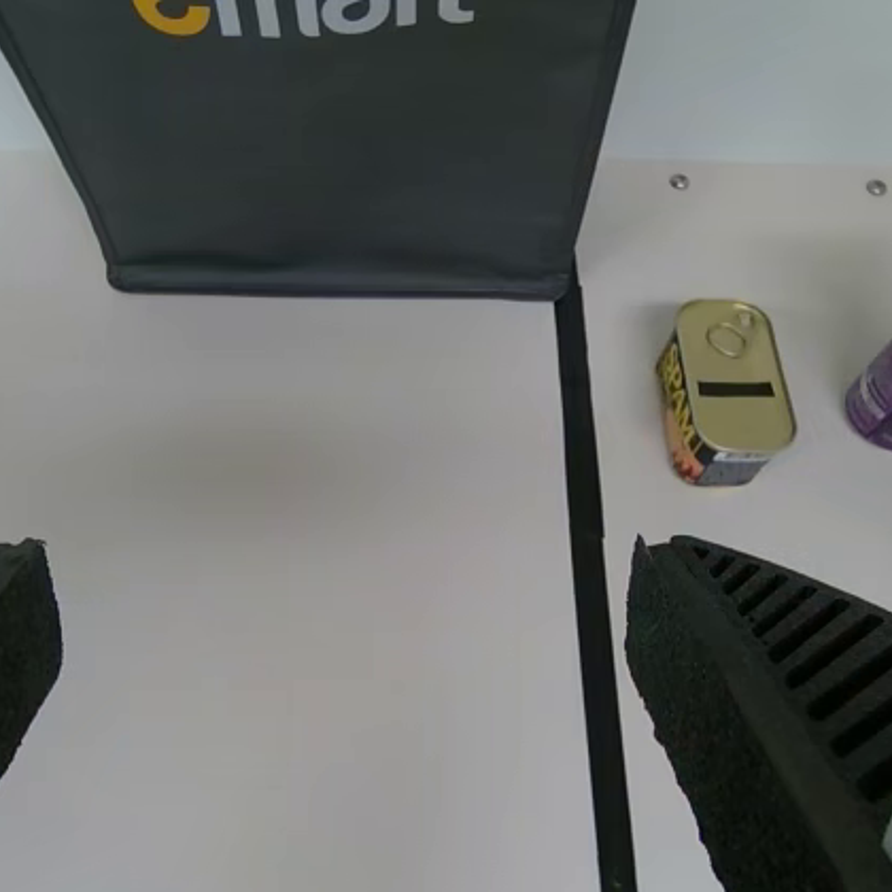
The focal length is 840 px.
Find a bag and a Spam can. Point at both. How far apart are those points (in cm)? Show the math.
Bag: at (258, 147), depth ~ 44.8 cm
Spam can: at (729, 413), depth ~ 45.8 cm
Gap across the image ~ 29.4 cm
Depth gap = 45.8 - 44.8 = 1.0 cm
Total distance = sqrt(gap across the image**2 + depth gap**2) = sqrt(29.4**2 + 1.0**2) = 29.4 cm
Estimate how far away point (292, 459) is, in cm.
49.5
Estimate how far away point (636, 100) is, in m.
0.56
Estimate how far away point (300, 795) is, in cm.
41.5
